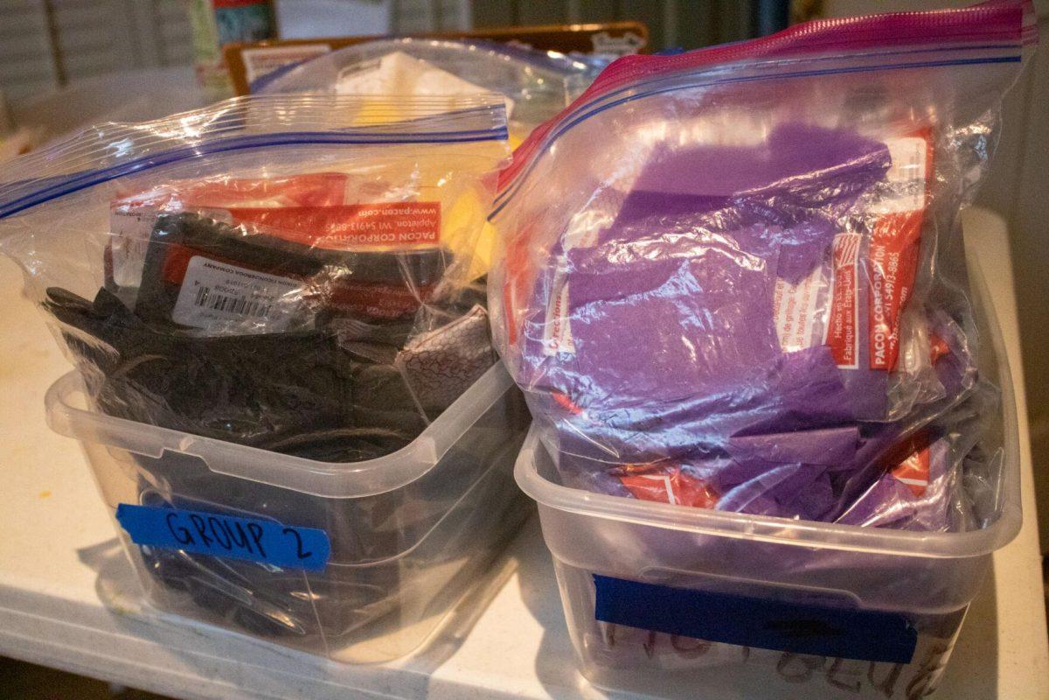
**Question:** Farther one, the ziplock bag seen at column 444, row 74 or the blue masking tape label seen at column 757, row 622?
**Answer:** That's the ziplock bag.

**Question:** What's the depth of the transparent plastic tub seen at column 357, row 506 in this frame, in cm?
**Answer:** Roughly 52.7 cm.

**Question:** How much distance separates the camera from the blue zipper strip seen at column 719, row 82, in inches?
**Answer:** The camera is 21.1 in from the blue zipper strip seen at column 719, row 82.

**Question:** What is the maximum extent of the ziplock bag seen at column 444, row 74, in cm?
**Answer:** My estimate is 28.1 cm.

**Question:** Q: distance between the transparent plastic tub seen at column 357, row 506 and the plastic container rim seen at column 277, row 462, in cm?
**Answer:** Estimated: 4.2 cm.

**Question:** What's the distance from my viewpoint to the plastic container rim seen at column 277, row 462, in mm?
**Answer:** About 521 mm.

